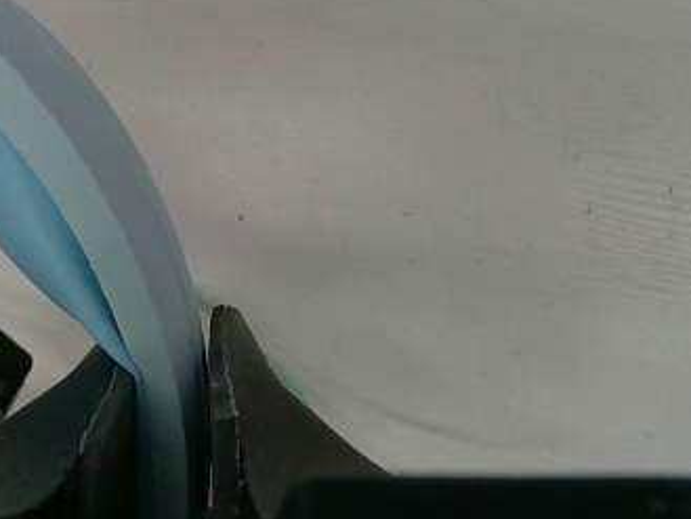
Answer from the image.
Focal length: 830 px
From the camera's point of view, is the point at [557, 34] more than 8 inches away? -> yep
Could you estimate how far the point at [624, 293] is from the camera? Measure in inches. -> about 13.6 inches
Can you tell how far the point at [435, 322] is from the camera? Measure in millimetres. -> about 375 millimetres
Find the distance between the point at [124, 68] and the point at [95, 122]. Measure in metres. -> about 0.378 metres
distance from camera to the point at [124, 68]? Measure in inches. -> about 18.0 inches
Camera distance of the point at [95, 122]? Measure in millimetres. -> about 103 millimetres
